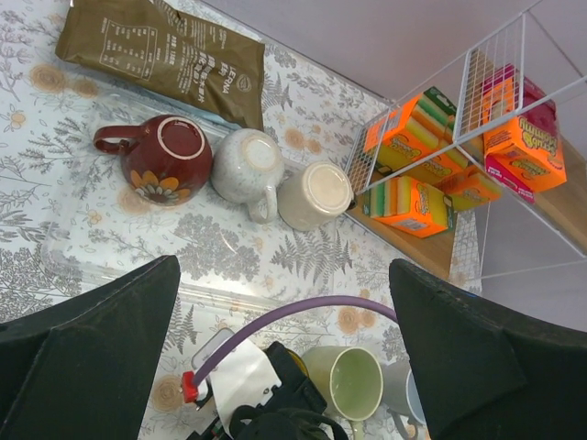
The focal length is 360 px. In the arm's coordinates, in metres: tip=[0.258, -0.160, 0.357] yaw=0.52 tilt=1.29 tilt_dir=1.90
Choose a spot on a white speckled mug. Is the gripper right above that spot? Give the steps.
White speckled mug: at (248, 169)
Where the gripper would land: (128, 322)
Offset right in the picture ≈ 0.098 m
Offset up in the picture ≈ 0.186 m
Picture right, in the arm's axes = (cos(yaw), sin(yaw)) = (cos(0.52), sin(0.52)) = (0.868, 0.497)
Picture up, in the arm's axes = (-sin(yaw), cos(yaw)) = (-0.497, 0.868)
Move = offset right × picture right + offset up × picture up = 0.098 × (0.868, 0.497) + 0.186 × (-0.497, 0.868) = (-0.007, 0.210) m
New position = tip + move = (0.258, -0.160) + (-0.007, 0.210) = (0.251, 0.050) m
Distance to move = √((-0.007)² + 0.210²) = 0.210 m
Lined up (within 0.02 m)? 0.210 ≥ 0.02, so no
